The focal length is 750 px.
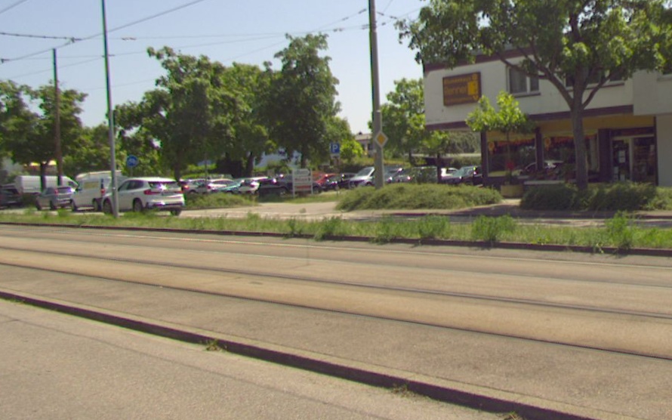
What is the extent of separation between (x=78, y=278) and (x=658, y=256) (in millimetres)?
9331

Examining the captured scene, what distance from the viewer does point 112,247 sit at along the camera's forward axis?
19627mm

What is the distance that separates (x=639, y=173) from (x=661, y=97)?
3.88m

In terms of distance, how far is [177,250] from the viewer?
694 inches

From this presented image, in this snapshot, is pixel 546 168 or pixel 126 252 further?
pixel 546 168

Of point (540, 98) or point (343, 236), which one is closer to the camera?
point (343, 236)

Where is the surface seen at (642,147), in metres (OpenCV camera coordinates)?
(16.47, -3.21, 38.41)

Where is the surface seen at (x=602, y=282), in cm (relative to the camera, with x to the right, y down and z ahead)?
(337, 91, 918)

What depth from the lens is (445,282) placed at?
9876mm

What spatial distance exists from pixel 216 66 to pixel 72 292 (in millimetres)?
35981

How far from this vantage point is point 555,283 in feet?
30.2

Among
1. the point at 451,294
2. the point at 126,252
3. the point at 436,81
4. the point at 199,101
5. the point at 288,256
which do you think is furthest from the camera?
the point at 199,101

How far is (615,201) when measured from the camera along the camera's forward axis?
72.1 feet

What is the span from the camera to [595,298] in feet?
25.9

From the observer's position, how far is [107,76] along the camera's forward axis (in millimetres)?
27679

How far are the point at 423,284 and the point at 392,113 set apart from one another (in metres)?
57.3

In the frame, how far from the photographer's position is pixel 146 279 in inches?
498

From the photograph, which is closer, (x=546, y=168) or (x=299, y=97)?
(x=546, y=168)

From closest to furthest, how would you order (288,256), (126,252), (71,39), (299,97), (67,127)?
(288,256), (126,252), (71,39), (299,97), (67,127)

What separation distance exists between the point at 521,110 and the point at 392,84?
32189 millimetres

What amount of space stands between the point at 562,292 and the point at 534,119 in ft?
84.6

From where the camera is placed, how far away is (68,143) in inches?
2323

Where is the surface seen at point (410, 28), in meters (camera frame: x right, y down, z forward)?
(2.54, -6.00, 25.36)
